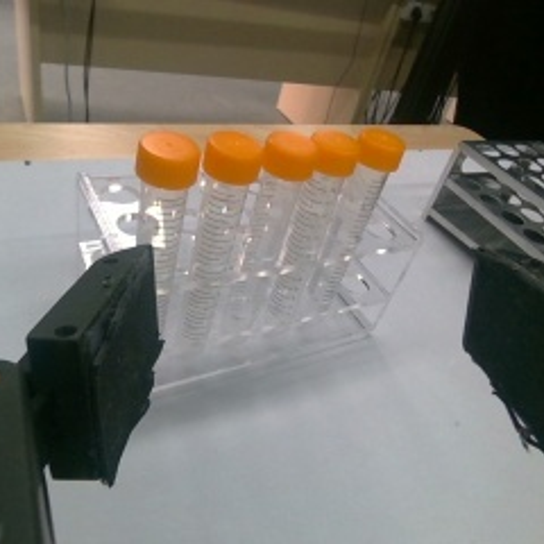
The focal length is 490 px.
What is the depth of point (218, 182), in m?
0.17
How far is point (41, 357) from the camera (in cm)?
6.8
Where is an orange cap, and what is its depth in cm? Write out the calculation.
Position in the image: (168, 153)
Edge pixels: (137, 160), (198, 160)
Span in the image = 198 - 137 = 61 px
True span: about 2.0 cm
Distance = focal length * true span / span in the image = 490 * 2.0 / 61 = 16.1 cm
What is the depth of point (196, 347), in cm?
23.2
